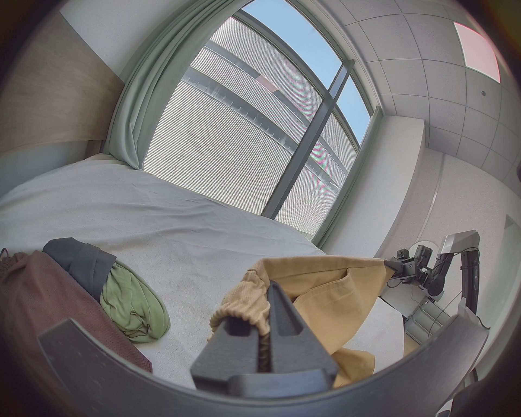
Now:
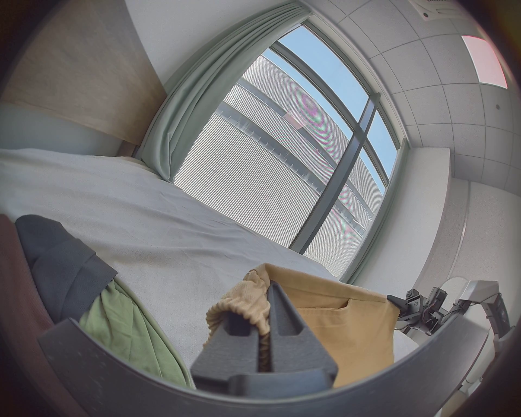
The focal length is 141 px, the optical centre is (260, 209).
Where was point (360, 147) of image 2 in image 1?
[329, 113]
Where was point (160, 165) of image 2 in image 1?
[127, 155]
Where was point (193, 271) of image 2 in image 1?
[166, 246]
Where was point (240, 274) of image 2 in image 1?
[204, 243]
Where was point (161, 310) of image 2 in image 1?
[147, 275]
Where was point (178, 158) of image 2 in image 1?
[143, 145]
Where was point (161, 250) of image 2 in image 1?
[141, 235]
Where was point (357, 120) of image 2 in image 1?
[327, 88]
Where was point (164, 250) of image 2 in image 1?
[143, 235]
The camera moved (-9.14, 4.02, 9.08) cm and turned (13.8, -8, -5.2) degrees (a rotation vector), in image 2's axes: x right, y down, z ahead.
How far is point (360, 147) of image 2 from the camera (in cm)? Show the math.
Same point in image 1: (329, 113)
Lens distortion: too large to triangulate
Estimated depth ≈ 132.7 cm
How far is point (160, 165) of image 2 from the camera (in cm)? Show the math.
Same point in image 1: (127, 155)
Lens distortion: too large to triangulate
Estimated depth ≈ 71.5 cm
